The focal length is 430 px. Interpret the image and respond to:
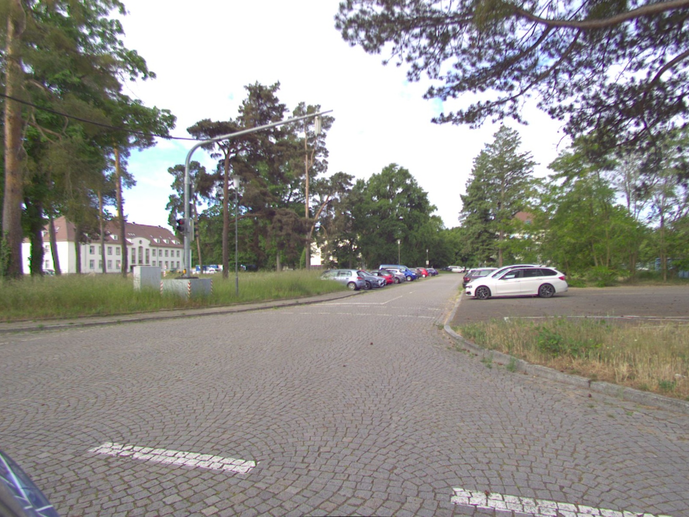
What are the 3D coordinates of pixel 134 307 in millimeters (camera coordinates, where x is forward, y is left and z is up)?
(15354, 7454, -1698)

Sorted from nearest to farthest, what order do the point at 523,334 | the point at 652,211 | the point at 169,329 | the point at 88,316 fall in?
the point at 523,334 < the point at 169,329 < the point at 88,316 < the point at 652,211

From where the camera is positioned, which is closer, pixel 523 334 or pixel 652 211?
pixel 523 334

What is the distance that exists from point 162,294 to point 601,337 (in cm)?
1462

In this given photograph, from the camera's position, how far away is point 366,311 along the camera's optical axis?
15.8 metres

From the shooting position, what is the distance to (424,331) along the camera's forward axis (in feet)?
34.7

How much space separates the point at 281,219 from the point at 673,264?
26039 mm

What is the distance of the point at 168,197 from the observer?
3009 inches

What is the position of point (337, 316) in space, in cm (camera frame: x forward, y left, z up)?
(1397, 22, -183)

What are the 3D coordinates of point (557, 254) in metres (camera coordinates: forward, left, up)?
(25.94, -12.97, 0.24)

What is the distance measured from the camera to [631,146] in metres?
13.1

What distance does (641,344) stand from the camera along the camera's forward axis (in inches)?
258

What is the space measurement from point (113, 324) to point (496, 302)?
1515 cm

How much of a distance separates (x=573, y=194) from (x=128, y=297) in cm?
2420

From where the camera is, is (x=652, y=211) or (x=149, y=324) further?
(x=652, y=211)

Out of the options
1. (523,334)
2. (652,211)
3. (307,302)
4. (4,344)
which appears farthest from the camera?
(652,211)

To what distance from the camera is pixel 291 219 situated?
101ft

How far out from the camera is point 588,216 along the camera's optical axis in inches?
1002

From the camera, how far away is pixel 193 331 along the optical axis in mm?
11032

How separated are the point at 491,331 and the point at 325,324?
4.61m

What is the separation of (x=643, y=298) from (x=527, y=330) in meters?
13.4

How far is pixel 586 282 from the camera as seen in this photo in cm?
2791

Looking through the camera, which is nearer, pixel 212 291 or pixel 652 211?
pixel 212 291
